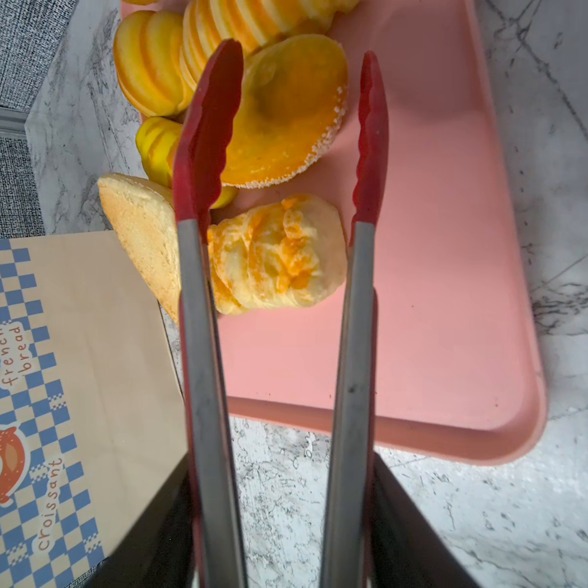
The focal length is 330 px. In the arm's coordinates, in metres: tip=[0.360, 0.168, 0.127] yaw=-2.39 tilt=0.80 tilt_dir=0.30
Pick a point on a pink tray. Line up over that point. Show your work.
Pink tray: pixel (458, 372)
Where the gripper would land: (279, 470)
Error right in the image ≈ 0.019 m
Error up in the image ≈ -0.003 m
Image right, in the arm's axes = (cos(yaw), sin(yaw)) = (cos(-2.39), sin(-2.39)) = (-0.731, -0.683)
Image up, in the arm's axes = (-sin(yaw), cos(yaw)) = (0.683, -0.731)
Move = error right × image right + error up × image up = 0.019 × (-0.731, -0.683) + (-0.003) × (0.683, -0.731) = (-0.016, -0.011) m
New position = tip + move = (0.360, 0.168) + (-0.016, -0.011) = (0.344, 0.157) m
Distance to move = √((-0.016)² + (-0.011)²) = 0.019 m
Lined up already (within 0.02 m)? 0.019 < 0.02, so yes
